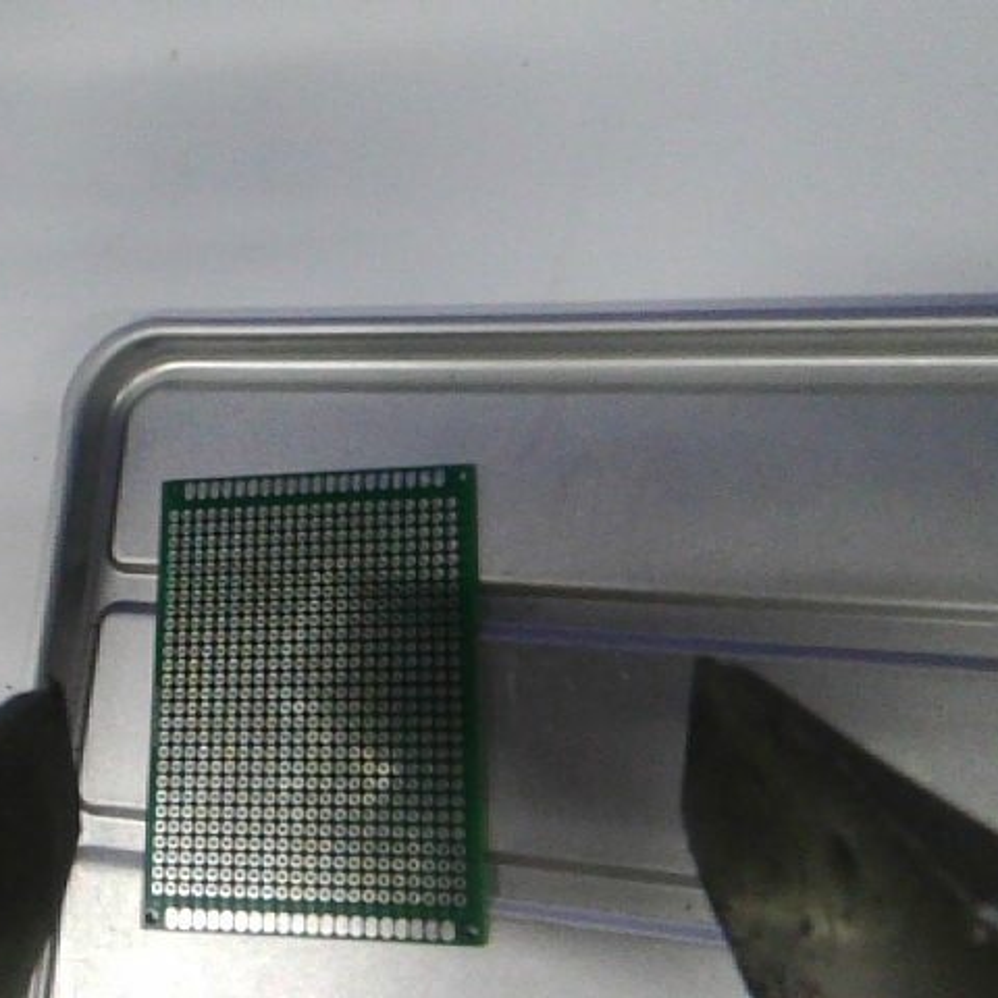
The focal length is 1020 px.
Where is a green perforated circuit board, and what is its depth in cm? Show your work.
Location: (317, 809)
Edge pixels: (314, 473), (314, 934)
Span in the image = 934 − 473 = 461 px
Physical span ≈ 8.1 cm
Distance from the camera = focal length × physical span ÷ span in the image = 1020 × 8.1 ÷ 461 = 17.9 cm
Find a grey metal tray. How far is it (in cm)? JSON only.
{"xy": [789, 493], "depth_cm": 17.5}
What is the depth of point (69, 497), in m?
0.199
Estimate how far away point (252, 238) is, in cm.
21.3
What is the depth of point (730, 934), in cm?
10.6
